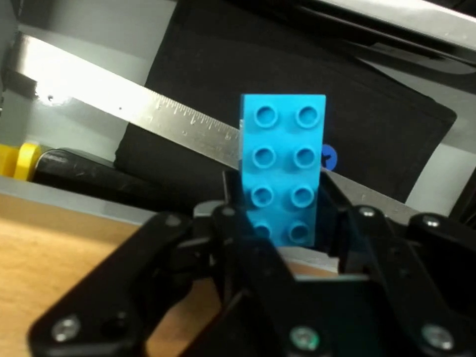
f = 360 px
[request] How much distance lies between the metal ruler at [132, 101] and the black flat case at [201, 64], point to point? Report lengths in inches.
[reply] 2.3 in
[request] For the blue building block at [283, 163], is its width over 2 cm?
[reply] yep
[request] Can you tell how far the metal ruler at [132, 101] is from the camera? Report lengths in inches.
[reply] 9.6 in
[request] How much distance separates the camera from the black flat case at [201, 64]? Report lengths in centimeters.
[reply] 26.3 cm
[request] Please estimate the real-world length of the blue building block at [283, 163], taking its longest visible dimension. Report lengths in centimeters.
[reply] 6.4 cm
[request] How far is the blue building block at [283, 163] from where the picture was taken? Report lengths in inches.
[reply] 6.0 in
